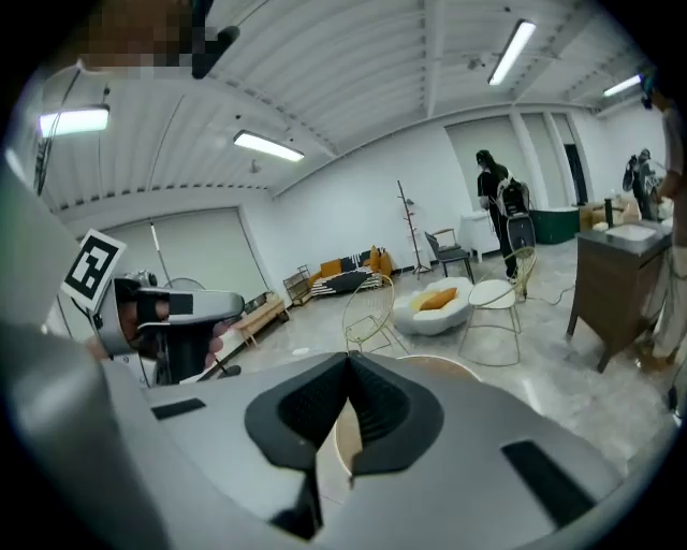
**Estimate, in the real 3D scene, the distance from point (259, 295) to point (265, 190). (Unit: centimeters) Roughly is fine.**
Roughly 255cm.

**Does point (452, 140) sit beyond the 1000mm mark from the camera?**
Yes.

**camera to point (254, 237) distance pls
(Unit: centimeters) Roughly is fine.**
Roughly 313cm.

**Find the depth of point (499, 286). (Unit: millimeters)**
Roughly 893mm.

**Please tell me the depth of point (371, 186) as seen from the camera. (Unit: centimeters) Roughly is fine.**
Roughly 297cm.

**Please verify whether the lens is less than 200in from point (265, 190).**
Yes.

